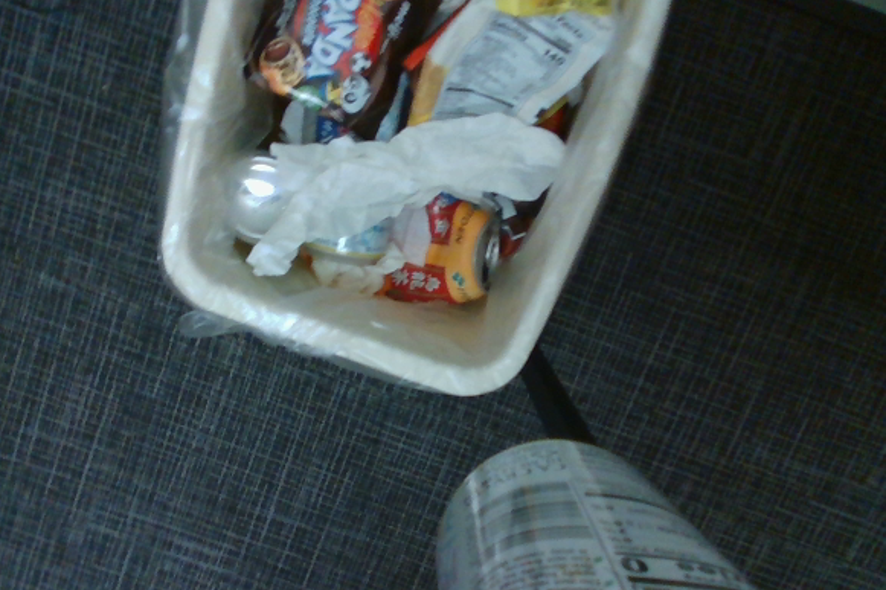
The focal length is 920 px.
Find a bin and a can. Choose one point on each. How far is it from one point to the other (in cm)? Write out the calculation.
Bin: at (461, 351), depth ≈ 53.2 cm
Can: at (447, 240), depth ≈ 58.4 cm
Offset in the image plane ≈ 7.1 cm
Depth offset = 58.4 - 53.2 = 5.2 cm
Total distance = sqrt(offset in the image plane^2 + depth offset^2) = sqrt(7.1^2 + 5.2^2) = 8.8 cm
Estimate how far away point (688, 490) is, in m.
0.886
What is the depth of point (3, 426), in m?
0.891
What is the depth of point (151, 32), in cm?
79.9
